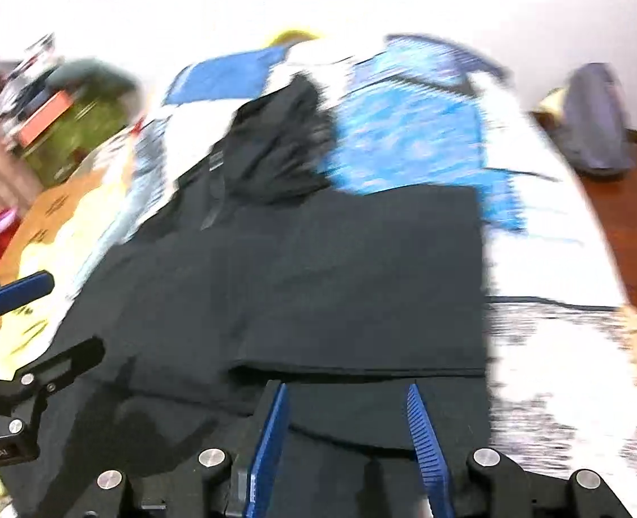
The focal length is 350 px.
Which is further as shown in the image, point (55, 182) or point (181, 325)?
point (55, 182)

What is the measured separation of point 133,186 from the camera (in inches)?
23.58

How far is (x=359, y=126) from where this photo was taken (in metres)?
0.463

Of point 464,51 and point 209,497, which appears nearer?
point 209,497

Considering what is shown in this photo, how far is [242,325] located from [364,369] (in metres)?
0.123

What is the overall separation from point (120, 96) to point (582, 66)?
2074 millimetres

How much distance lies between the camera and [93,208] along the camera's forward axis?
22.92 inches

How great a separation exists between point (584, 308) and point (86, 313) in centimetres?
55.2

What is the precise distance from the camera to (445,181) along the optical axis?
40.5cm

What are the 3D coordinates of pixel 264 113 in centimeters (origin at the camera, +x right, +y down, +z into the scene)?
(-6.8, -18.2, 40.6)

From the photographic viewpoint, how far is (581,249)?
31.0cm

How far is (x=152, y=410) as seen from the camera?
9.53 inches

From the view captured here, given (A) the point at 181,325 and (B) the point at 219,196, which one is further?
(B) the point at 219,196

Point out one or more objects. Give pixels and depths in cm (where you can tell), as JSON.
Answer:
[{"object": "grey bag", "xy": [592, 122], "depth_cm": 89.4}, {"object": "flat dark panel", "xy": [355, 270]}]

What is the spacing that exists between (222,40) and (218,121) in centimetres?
100.2

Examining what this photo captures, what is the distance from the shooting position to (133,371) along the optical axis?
0.271 metres

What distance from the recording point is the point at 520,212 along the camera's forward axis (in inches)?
14.33

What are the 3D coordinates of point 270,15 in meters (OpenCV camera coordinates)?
(-0.208, -0.981, 1.144)
